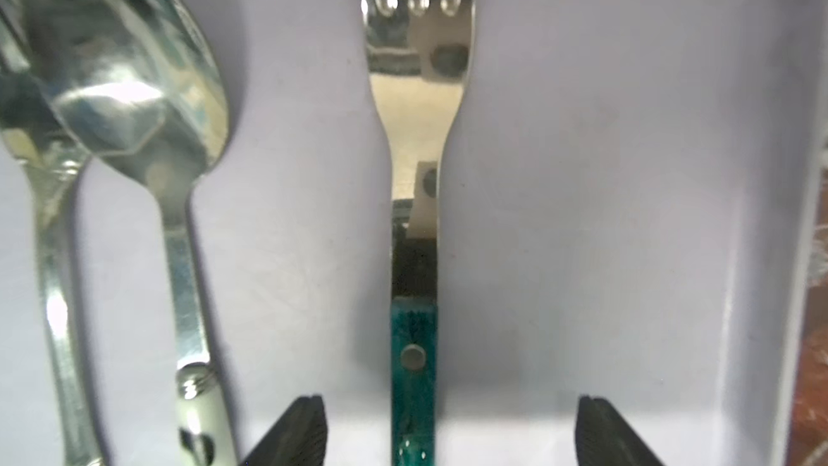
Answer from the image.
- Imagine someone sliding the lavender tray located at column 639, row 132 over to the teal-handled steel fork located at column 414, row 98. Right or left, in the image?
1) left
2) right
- 1
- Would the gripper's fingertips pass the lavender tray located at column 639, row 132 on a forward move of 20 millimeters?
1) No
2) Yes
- 1
